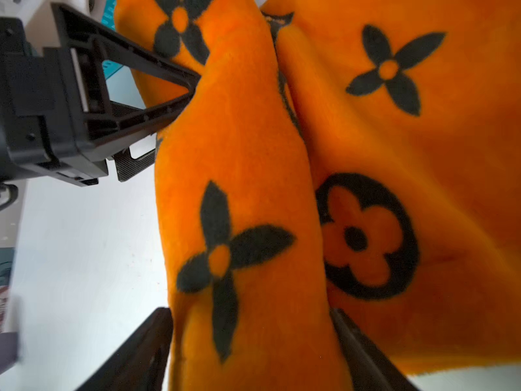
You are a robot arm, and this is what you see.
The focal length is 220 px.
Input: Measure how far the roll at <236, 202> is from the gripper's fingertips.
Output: 4.8 cm
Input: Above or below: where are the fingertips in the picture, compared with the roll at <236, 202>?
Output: below
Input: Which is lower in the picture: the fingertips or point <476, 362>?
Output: point <476, 362>
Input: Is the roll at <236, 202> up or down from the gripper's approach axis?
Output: up
